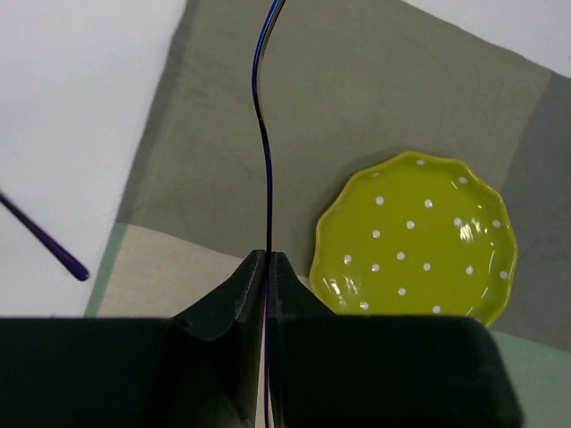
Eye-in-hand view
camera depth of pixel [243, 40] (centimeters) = 29.8
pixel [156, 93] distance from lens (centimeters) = 29.4
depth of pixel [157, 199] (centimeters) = 30.0
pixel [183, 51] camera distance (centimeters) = 29.3
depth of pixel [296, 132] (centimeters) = 30.9
